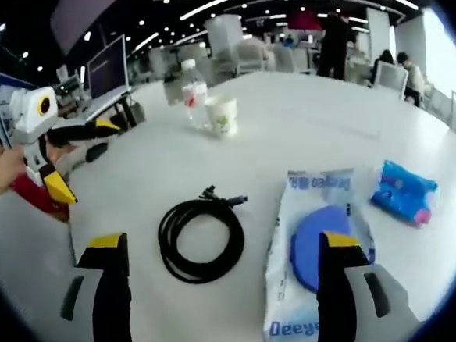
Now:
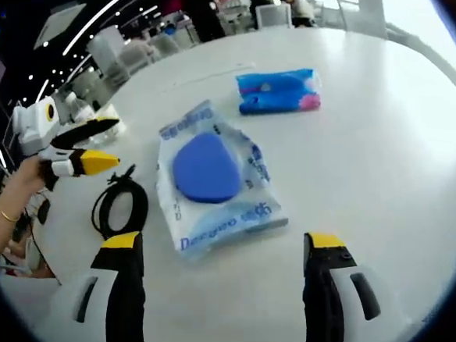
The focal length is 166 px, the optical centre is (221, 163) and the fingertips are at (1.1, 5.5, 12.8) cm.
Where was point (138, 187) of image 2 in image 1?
[237, 224]
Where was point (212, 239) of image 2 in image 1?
[307, 337]
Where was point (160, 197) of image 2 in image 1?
[269, 264]
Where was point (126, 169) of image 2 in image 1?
[232, 195]
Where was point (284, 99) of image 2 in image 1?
[406, 204]
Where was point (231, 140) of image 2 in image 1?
[356, 229]
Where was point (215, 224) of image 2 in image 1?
[313, 320]
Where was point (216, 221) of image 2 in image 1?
[316, 318]
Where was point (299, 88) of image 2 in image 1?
[420, 198]
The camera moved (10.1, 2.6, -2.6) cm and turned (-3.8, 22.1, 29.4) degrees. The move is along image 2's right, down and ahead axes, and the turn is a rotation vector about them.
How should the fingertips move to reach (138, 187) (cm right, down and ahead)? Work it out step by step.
Same point in image 1: (237, 224)
Lens distortion: too large to triangulate
Depth by eye ≈ 21.4 cm
Right of the camera ≈ -11.9 cm
Down from the camera ≈ 3.4 cm
Offset = (right, down, depth) - fingertips = (-11.9, 3.4, 21.4) - (1.1, 5.5, 12.8) = (-13.0, -2.1, 8.6) cm
Between the fingers? no
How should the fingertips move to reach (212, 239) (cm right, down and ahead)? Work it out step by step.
Same point in image 1: (307, 337)
Lens distortion: too large to triangulate
Depth by eye ≈ 12.3 cm
Right of the camera ≈ -0.7 cm
Down from the camera ≈ 6.1 cm
Offset = (right, down, depth) - fingertips = (-0.7, 6.1, 12.3) - (1.1, 5.5, 12.8) = (-1.8, 0.6, -0.5) cm
Between the fingers? yes
